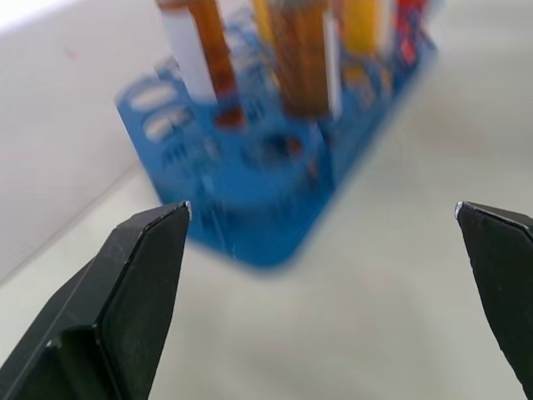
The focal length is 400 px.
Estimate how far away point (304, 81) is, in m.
0.18
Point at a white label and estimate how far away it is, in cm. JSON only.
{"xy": [182, 31], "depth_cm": 18.8}
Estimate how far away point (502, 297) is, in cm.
8.3
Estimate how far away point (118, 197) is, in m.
0.24
